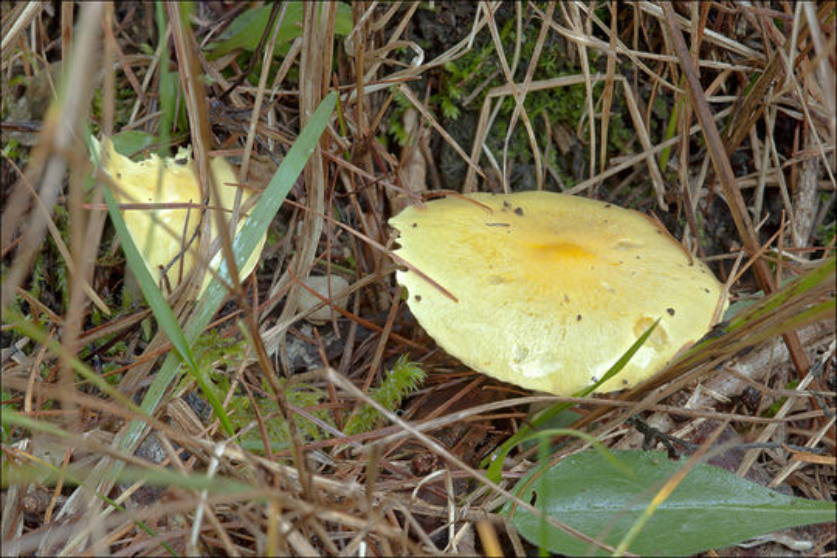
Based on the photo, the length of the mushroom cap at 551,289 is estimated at six centimetres.
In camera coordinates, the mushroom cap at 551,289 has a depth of twenty-one centimetres.
